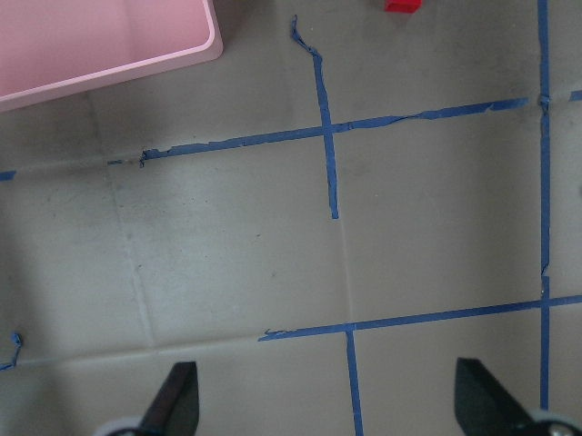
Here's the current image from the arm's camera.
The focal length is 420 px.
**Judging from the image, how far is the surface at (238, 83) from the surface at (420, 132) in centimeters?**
20.6

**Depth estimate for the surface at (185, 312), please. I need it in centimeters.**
51.9

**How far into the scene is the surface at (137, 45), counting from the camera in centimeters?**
44.8

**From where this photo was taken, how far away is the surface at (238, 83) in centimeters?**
45.8

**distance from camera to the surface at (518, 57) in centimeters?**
44.9

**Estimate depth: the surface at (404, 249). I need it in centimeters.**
49.7

